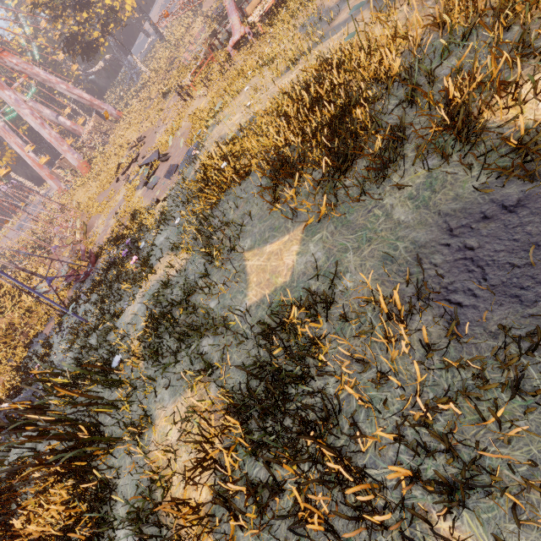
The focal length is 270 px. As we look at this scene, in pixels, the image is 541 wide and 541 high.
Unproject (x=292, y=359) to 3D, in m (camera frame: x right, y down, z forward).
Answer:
(0.29, 1.19, 3.62)

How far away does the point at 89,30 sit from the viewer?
38.3 meters

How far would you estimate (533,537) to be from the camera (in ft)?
6.00

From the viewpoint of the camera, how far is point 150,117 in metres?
29.1

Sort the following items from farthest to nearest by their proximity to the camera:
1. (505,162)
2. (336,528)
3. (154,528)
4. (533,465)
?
(154,528) → (505,162) → (336,528) → (533,465)

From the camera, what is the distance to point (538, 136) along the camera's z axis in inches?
109

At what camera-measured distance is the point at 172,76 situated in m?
32.0

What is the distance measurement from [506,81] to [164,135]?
21.3 m

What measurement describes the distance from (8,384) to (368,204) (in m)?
18.0

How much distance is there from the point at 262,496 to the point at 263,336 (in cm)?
175

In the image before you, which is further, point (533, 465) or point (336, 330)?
point (336, 330)

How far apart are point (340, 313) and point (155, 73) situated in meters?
54.2

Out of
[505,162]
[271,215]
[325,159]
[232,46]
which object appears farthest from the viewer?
[232,46]

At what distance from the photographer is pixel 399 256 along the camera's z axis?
11.2 ft

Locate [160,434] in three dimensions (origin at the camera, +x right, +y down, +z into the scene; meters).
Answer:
(-1.83, 2.72, 4.48)

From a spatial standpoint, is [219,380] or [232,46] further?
[232,46]

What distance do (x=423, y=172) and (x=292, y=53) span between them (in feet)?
30.6

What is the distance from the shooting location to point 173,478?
12.8 ft

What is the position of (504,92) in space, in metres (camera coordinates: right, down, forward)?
(3.08, -2.34, 3.56)

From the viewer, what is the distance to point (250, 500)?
3.10 meters

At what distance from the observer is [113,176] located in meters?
26.4

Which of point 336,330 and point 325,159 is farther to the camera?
point 325,159

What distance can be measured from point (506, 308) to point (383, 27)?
690 centimetres
